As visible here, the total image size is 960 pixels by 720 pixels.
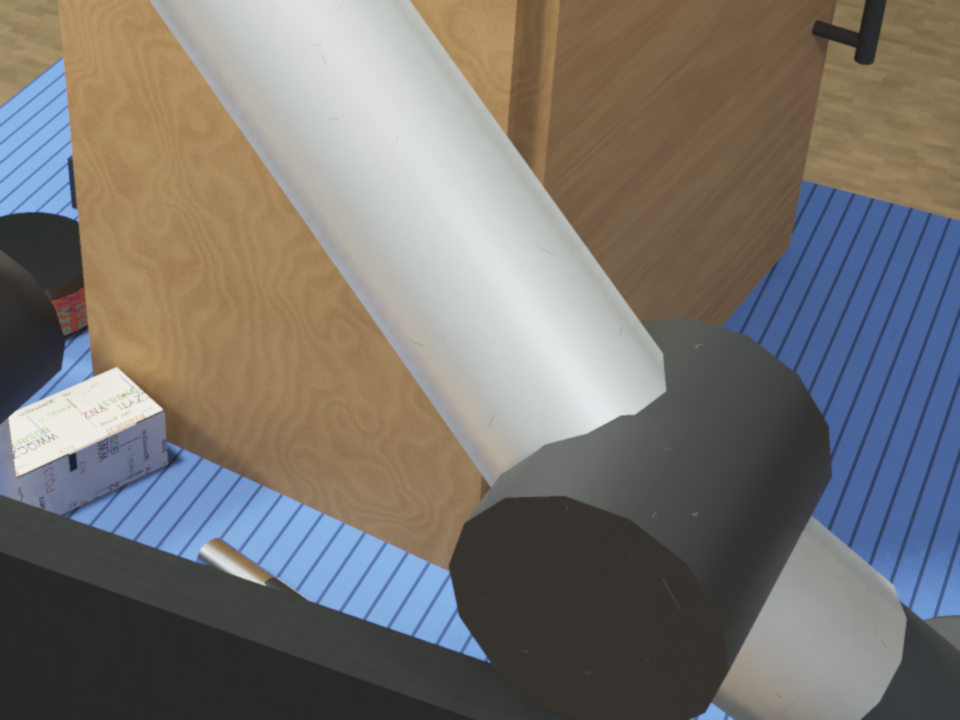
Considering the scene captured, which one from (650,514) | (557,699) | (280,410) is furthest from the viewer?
(280,410)

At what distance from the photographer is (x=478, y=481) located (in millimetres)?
856

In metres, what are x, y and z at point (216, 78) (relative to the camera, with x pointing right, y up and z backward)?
(-0.064, 0.068, -0.454)

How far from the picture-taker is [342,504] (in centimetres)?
91.5

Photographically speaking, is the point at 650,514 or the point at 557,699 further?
the point at 557,699

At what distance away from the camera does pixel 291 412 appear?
899 mm

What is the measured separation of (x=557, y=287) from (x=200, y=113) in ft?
1.395

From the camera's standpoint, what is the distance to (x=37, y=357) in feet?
2.303

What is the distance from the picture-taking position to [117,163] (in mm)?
871

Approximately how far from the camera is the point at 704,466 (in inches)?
16.56

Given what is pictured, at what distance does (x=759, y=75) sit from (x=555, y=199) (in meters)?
0.227

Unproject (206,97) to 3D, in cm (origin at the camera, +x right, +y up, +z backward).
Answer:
(-11.9, 11.4, -81.8)

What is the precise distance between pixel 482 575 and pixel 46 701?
7.45 inches

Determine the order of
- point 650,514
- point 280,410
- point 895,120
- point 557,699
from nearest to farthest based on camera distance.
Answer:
point 650,514 → point 557,699 → point 280,410 → point 895,120

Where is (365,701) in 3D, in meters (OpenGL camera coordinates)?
(-0.031, -0.091, -0.501)

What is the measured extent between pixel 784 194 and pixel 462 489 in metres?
0.319

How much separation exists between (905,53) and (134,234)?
7.704 feet

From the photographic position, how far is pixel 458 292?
1.418 feet

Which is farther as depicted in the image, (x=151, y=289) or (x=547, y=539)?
(x=151, y=289)

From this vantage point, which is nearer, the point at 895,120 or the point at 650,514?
the point at 650,514

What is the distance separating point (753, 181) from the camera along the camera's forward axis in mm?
1012

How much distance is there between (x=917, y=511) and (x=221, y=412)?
1.160ft

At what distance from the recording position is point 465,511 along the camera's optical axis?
871mm
